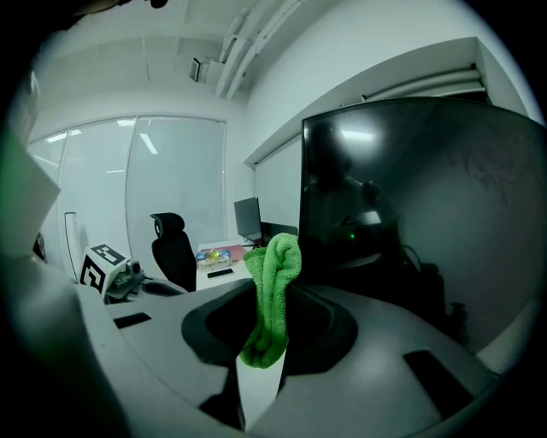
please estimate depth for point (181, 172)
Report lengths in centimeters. About 124.5 cm
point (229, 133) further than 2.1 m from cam No
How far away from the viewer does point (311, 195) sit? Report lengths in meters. About 0.111 m
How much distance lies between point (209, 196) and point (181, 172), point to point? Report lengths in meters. About 0.432 m
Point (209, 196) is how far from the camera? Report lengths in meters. About 1.431 m
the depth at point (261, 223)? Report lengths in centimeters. About 88.8 cm
